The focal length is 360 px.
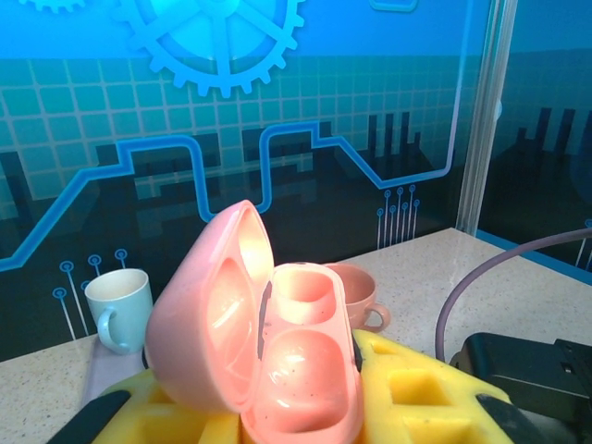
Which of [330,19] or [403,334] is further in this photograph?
[330,19]

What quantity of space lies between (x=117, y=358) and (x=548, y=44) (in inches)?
37.25

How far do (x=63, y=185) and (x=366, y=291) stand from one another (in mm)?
466

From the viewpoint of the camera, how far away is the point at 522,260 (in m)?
0.75

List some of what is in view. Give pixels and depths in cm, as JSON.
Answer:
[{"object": "salmon-pink charging case", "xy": [301, 370], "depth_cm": 7.0}, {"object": "mug", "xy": [118, 308], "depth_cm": 47.8}]

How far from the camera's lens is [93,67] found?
1.530ft

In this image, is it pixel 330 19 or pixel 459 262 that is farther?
pixel 459 262

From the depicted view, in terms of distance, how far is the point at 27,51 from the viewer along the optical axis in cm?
43.0

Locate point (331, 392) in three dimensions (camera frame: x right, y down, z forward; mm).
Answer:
(6, 31, 65)

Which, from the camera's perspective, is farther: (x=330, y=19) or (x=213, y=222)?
(x=330, y=19)

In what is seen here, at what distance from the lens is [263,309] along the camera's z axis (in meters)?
0.08

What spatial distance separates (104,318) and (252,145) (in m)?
0.34

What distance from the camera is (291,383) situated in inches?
2.65

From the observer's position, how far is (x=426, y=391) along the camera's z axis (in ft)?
0.22

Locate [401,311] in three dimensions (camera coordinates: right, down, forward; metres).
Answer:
(0.178, 0.151, 0.605)

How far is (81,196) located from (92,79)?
160 millimetres

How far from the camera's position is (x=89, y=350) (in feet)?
1.76

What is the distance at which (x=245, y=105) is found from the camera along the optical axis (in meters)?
0.58
